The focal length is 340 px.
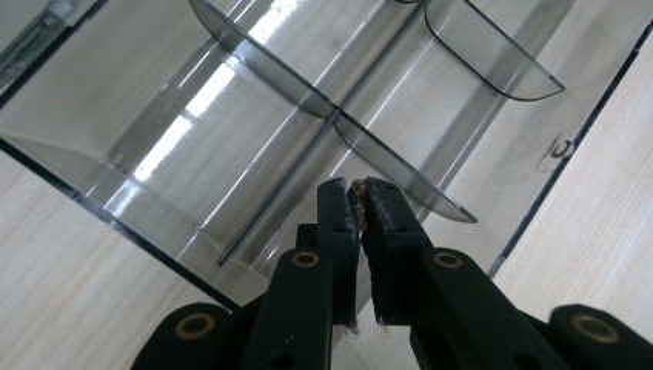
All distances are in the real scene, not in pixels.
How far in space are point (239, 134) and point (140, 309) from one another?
72 millimetres

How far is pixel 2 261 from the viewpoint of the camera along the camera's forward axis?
11.2 centimetres

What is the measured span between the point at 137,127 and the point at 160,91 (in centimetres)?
1.5

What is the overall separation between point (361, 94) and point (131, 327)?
0.397 ft

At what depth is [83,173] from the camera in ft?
0.38

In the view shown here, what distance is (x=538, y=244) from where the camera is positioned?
0.14 metres

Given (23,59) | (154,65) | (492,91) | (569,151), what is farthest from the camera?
(492,91)

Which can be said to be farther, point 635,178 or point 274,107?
point 635,178

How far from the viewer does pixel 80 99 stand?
11.7cm

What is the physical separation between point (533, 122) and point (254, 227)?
12.1cm

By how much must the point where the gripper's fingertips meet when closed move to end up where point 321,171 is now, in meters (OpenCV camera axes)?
(-0.012, -0.013, 0.017)

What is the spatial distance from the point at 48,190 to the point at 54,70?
0.04 meters

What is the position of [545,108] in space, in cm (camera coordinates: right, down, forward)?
(9.1, -3.2, 13.8)

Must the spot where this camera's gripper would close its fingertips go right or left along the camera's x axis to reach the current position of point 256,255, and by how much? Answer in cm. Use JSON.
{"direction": "left", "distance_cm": 3.6}

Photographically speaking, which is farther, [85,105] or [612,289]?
[612,289]

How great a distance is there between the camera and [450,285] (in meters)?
0.06

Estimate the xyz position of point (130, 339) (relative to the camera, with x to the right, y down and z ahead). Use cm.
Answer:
(-7.0, 5.5, 11.8)

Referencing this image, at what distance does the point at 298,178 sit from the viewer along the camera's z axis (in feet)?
0.42

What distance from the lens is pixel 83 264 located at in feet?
0.38

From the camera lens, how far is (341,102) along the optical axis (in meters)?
0.13

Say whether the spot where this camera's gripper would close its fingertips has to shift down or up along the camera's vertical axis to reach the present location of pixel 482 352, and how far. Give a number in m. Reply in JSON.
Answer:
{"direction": "down", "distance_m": 0.017}

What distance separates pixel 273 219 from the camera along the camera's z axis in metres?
0.13

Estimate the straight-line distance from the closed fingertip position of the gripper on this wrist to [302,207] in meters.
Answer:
0.03

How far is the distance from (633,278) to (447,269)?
5.76 inches

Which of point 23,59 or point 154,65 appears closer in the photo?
point 23,59

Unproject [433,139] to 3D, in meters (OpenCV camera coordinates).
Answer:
(0.044, -0.019, 0.138)

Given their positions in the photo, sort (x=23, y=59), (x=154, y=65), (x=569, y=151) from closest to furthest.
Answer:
(x=23, y=59) < (x=569, y=151) < (x=154, y=65)
